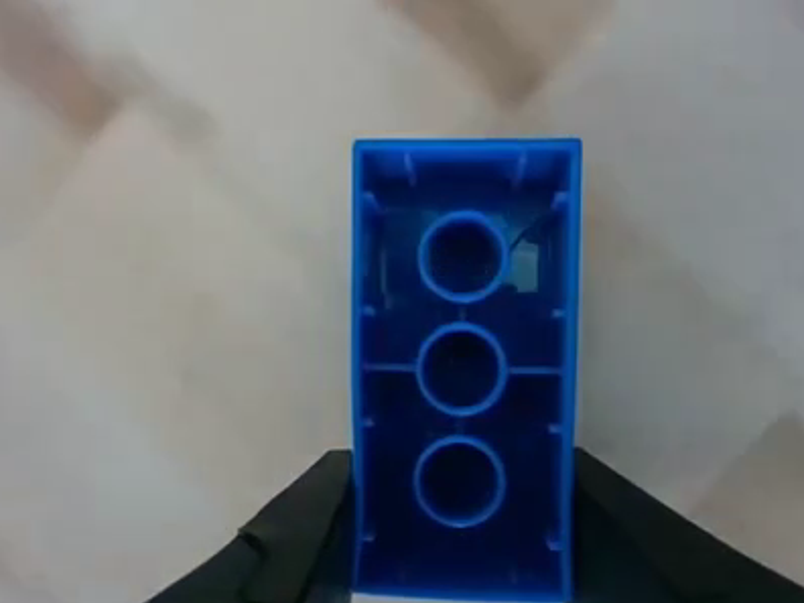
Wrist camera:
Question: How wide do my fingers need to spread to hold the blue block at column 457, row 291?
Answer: 29 millimeters

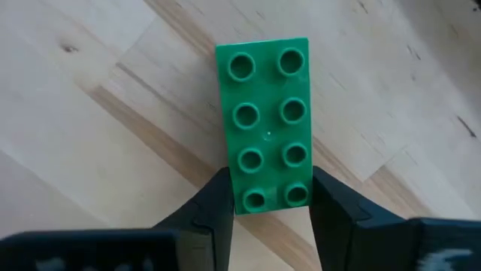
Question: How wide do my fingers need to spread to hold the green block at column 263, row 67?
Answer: 29 millimeters

